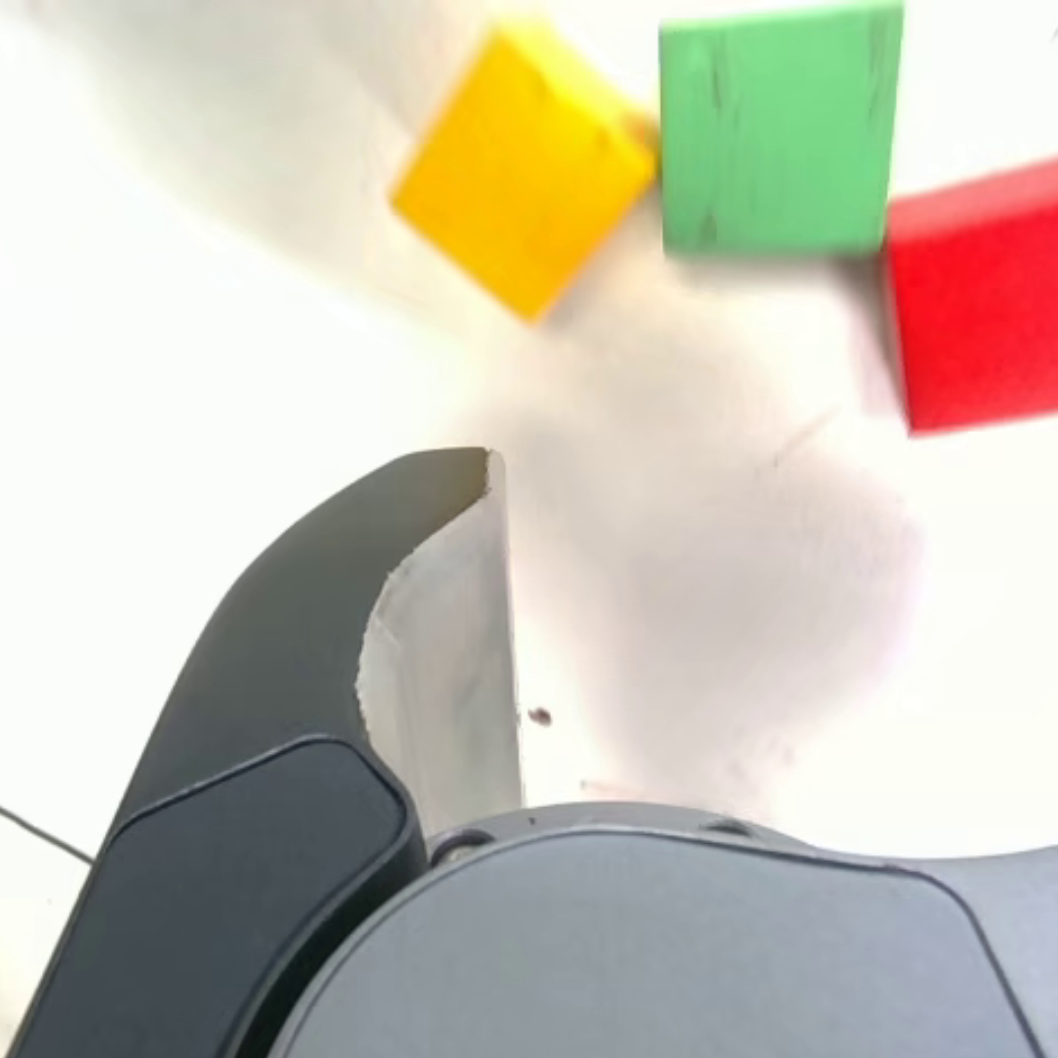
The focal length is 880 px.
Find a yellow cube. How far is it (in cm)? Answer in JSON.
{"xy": [524, 167], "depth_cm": 16.7}
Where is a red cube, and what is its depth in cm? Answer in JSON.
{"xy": [1020, 290], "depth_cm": 15.4}
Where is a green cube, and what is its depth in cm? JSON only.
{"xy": [780, 126], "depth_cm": 15.3}
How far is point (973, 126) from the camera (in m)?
0.178
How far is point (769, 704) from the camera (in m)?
0.261
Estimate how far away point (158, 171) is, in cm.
23.1
